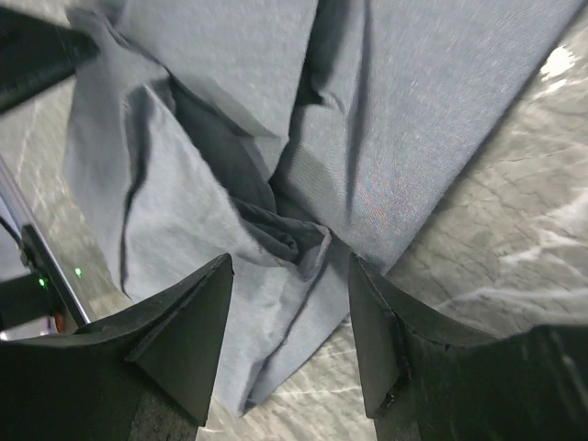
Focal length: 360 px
Sideways distance, fingertips to the grey cloth at 278,133 in mm? Use a full sentence. Answer: The off-center distance of the grey cloth at 278,133 from the gripper centerline is 4 mm to the left.
Tell me the distance between the camera and the grey cloth at 278,133. In mm, please. Use a full sentence. Answer: The distance between the lens and the grey cloth at 278,133 is 151 mm.
